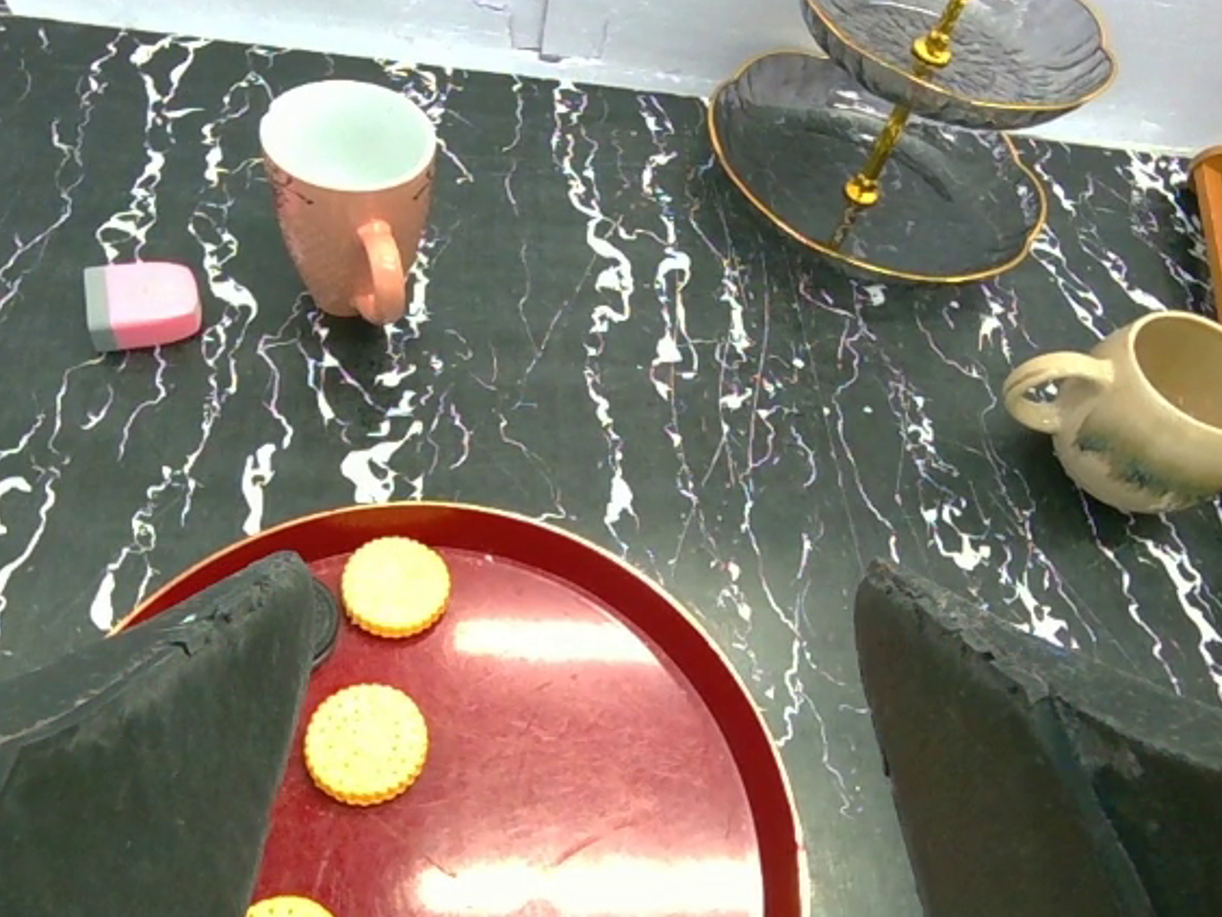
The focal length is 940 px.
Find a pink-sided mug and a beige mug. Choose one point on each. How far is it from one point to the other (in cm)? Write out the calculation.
Pink-sided mug: at (347, 137), depth ≈ 45.1 cm
Beige mug: at (1158, 415), depth ≈ 47.0 cm
Offset across the image ≈ 42.6 cm
Depth offset = 47.0 − 45.1 = 1.9 cm
Total distance = √(offset across the image² + depth offset²) = √(42.6² + 1.9²) = 42.6 cm
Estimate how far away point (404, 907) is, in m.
0.35
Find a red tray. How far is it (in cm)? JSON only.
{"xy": [590, 842], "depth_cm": 38.1}
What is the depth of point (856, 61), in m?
0.51
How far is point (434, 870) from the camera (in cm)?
36.5
